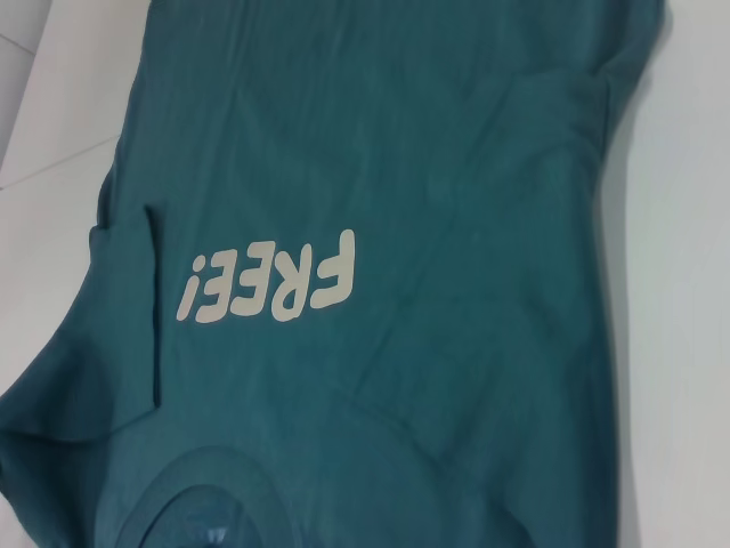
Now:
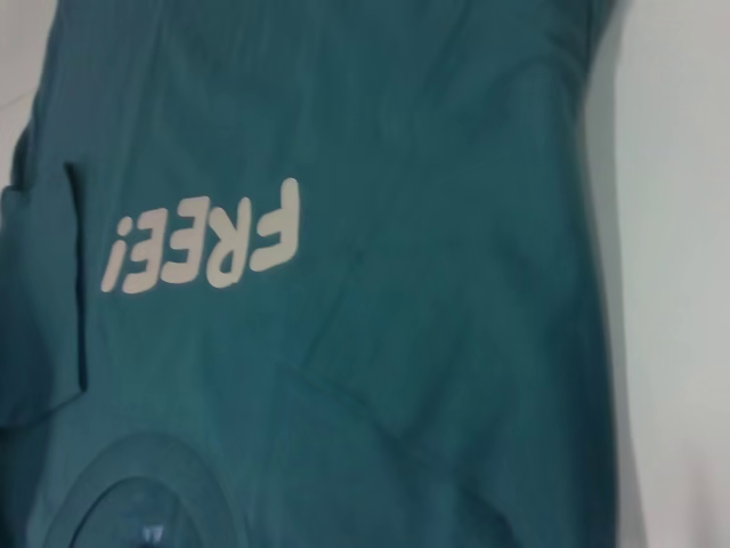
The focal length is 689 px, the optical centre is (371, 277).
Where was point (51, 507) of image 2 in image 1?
[125, 510]
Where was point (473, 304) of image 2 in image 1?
[503, 346]
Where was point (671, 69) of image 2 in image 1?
[674, 157]
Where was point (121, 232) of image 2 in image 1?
[195, 268]
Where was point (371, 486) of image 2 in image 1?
[410, 498]
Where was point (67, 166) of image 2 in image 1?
[147, 208]
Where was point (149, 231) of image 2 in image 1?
[221, 268]
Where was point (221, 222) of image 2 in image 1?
[286, 264]
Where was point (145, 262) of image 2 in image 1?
[216, 295]
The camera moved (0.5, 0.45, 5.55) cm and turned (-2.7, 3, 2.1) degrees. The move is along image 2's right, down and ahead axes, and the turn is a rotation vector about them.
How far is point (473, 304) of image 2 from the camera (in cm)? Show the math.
In image 1: (503, 346)
Lens distortion: small
Without the rotation = (503, 346) rotated by (2.7, -3, -2.1) degrees = (467, 309)
Parallax in x = 467 - 473 = -6 px, too small to triangulate
Estimated depth ~ 27.7 cm
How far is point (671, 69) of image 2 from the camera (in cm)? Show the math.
In image 1: (674, 157)
Lens distortion: small
Without the rotation = (674, 157) rotated by (2.7, -3, -2.1) degrees = (629, 116)
Parallax in y = 116 - 69 = 47 px
Pixels from centre = 116 - 277 = -161 px
Depth = (focal length * move down - pixels from centre * move ahead) / parallax = (689 * 0.45 - (-161) * 5.55) / 47 = (310.05 - (-893.55)) / 47 = 1203.6 / 47 = 25.6 cm
